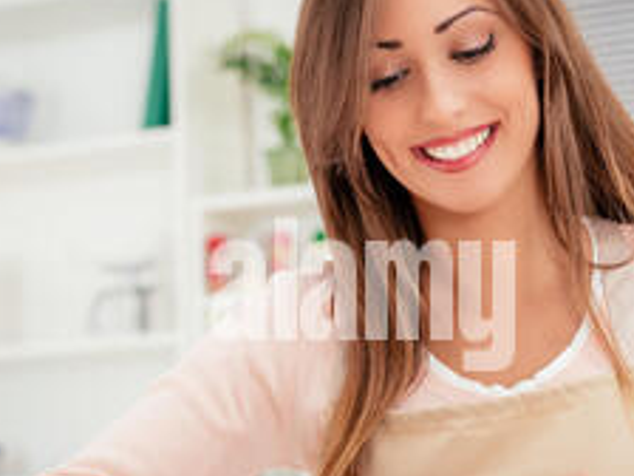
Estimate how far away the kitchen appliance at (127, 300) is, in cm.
326.2
